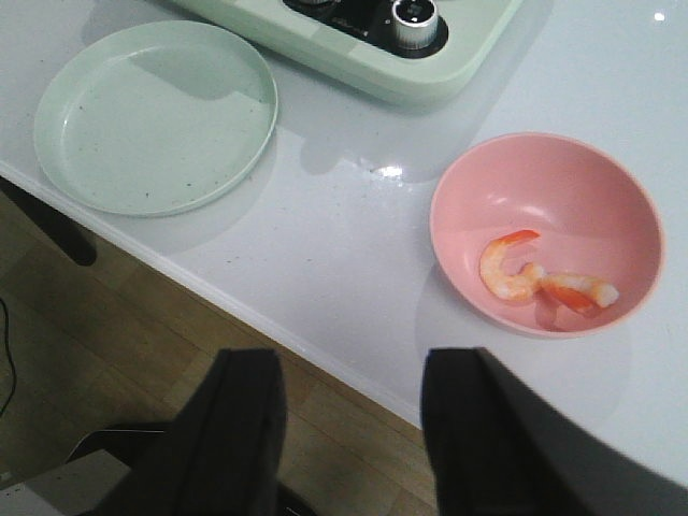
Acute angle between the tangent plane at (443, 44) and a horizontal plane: 12°
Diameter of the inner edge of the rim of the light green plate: 17 cm
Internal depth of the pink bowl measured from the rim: 5 cm
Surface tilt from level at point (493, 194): 57°
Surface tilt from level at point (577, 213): 53°
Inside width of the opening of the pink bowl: 13 cm
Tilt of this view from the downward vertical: 24°
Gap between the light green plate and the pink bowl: 14 cm
